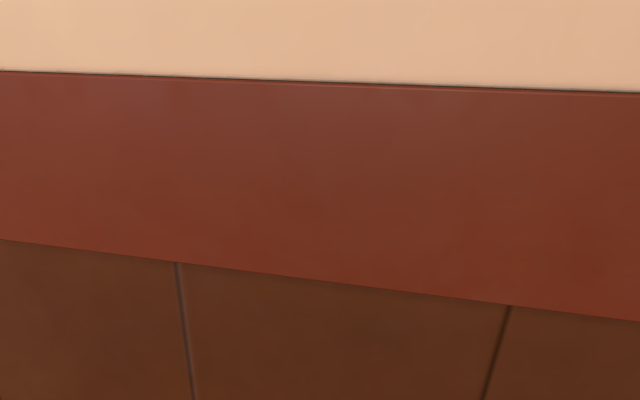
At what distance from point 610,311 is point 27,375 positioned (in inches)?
18.46

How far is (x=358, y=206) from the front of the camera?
0.569 feet

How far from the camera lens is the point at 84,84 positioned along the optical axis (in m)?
0.18

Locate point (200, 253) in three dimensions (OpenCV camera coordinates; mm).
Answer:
(-80, 36, 202)

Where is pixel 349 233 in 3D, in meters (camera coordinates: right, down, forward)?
(0.018, 0.020, 0.180)

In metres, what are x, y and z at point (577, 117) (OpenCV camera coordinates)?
(0.121, -0.039, 0.142)

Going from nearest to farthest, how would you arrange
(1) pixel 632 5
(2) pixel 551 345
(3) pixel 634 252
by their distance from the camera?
(1) pixel 632 5
(3) pixel 634 252
(2) pixel 551 345

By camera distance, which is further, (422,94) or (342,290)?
(342,290)

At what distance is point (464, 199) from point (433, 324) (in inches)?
3.47

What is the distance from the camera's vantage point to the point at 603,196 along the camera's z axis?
0.15 metres

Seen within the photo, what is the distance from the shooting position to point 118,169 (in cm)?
19.2

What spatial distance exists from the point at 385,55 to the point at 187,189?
138 millimetres

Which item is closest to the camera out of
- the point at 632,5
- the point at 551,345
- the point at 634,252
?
the point at 632,5

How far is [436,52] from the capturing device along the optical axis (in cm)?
14.6

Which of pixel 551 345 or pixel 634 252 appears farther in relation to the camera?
pixel 551 345

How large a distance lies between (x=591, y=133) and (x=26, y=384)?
48.7cm

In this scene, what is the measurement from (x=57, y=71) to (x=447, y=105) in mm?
226

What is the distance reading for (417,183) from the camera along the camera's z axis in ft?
0.54

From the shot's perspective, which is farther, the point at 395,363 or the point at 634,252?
the point at 395,363

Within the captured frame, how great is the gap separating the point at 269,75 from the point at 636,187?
192 mm

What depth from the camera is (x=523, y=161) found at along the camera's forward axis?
0.15 meters

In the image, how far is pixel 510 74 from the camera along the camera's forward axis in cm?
14.4

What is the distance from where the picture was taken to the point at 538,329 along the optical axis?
7.28 inches
